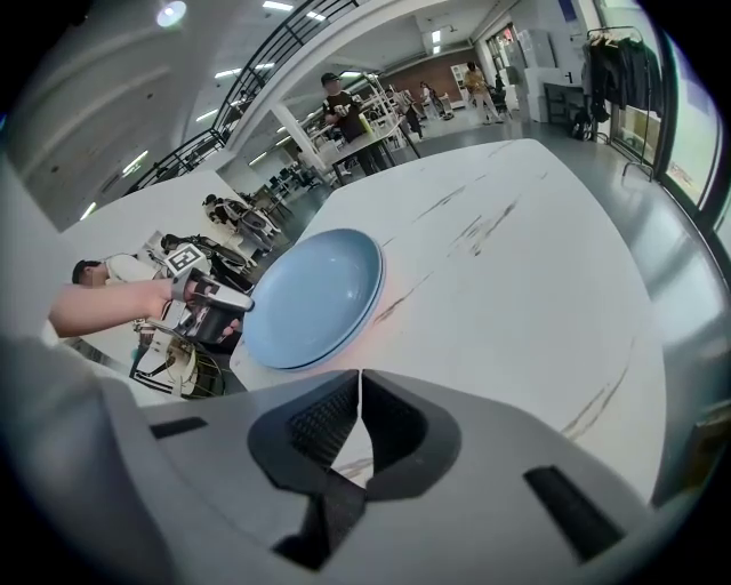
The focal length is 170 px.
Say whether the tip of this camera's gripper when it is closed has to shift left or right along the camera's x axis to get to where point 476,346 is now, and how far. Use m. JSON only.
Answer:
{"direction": "right", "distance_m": 0.117}

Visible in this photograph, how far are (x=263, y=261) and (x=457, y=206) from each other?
12.057 feet

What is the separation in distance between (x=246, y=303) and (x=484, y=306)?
1.125ft

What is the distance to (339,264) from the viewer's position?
0.30m

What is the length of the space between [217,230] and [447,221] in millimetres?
4148

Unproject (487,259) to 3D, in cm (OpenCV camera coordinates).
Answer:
(15.3, -3.6, 18.7)

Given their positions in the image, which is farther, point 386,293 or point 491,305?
point 386,293

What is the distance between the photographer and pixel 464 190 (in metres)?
0.28

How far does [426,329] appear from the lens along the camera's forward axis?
18.3cm

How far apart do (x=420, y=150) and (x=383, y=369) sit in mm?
3721

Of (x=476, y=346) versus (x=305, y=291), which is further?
(x=305, y=291)

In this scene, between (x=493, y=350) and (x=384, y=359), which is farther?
(x=384, y=359)

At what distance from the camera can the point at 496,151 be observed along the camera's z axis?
0.30m

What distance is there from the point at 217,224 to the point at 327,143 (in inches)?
110.59

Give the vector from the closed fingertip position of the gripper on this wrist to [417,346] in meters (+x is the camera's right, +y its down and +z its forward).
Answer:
(0.065, 0.010, 0.072)

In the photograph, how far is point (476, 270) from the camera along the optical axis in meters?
0.19

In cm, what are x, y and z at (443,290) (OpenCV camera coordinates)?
(9.6, 0.2, 19.7)

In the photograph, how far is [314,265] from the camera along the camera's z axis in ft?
1.03

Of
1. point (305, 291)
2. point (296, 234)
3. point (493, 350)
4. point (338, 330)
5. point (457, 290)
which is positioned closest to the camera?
point (493, 350)

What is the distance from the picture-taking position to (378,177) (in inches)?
19.92

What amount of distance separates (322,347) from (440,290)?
0.562 feet

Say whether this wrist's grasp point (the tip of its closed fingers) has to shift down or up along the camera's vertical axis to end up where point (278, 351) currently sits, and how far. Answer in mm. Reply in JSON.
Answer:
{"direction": "down", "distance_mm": 40}

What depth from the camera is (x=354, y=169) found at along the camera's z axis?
357.3cm

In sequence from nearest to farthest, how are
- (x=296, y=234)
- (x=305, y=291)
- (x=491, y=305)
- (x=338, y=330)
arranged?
(x=491, y=305)
(x=338, y=330)
(x=305, y=291)
(x=296, y=234)

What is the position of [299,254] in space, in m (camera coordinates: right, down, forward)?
(-0.124, -0.067, 0.320)

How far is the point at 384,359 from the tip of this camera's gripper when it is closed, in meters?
0.09

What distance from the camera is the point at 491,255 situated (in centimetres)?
18.6
